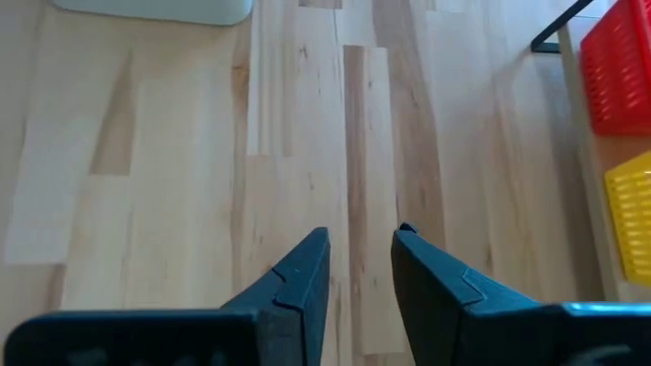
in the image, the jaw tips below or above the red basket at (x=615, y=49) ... Below
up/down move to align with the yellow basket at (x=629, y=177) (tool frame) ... Down 2.8 cm
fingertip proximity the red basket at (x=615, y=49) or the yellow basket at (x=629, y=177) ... The yellow basket
